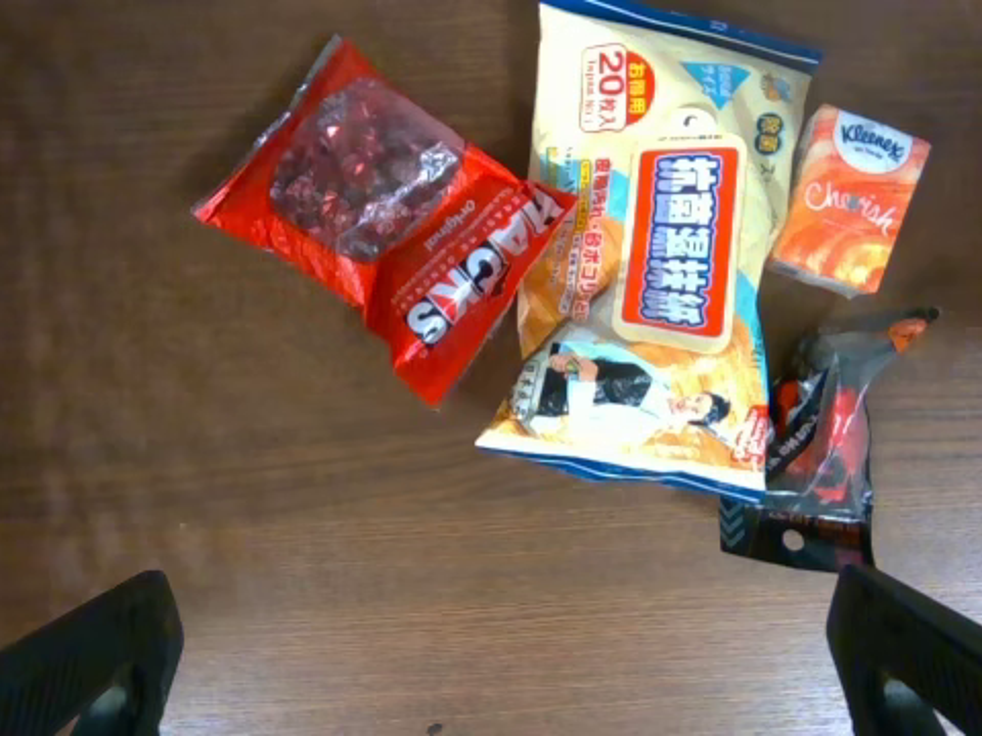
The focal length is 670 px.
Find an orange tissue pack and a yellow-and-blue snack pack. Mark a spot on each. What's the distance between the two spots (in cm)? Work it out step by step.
Orange tissue pack: pixel (852, 189), depth ≈ 29.9 cm
Yellow-and-blue snack pack: pixel (659, 266), depth ≈ 29.2 cm
Gap across the image ≈ 9.7 cm
Depth gap = 29.9 - 29.2 = 0.7 cm
Total distance = sqrt(gap across the image^2 + depth gap^2) = sqrt(9.7^2 + 0.7^2) = 9.7 cm
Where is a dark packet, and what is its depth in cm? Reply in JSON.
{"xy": [815, 442], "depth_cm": 29.6}
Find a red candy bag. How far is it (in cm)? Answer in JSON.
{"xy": [389, 215], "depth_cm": 30.5}
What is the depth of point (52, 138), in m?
0.339
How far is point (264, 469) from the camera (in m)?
0.338
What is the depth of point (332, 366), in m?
0.337
